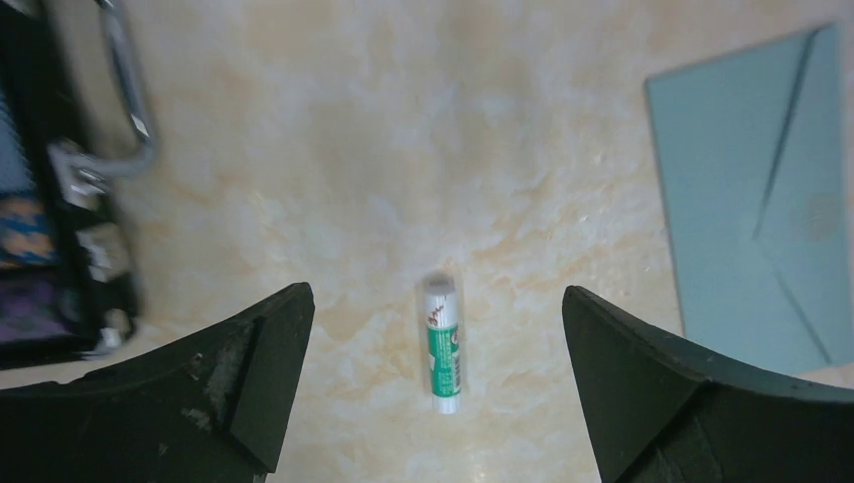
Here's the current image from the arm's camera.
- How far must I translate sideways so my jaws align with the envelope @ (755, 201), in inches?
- 7.9 inches to the right
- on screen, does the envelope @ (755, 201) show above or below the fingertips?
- above
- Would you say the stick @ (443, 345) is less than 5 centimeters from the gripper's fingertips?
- no
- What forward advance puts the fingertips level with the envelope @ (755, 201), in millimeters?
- approximately 110 millimeters
